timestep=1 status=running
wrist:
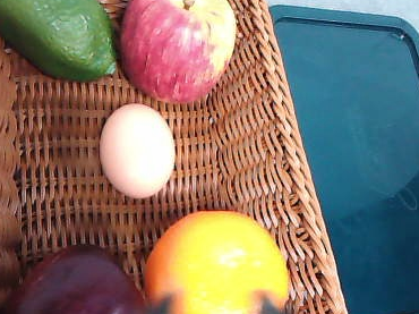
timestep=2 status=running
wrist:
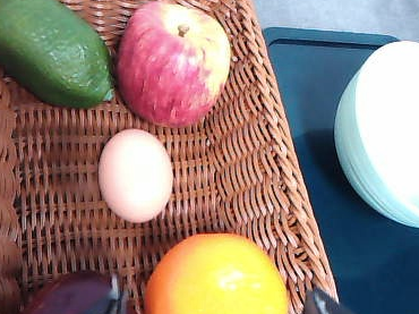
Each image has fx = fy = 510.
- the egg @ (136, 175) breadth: 4.3 centimeters.
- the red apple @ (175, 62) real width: 6.8 centimeters.
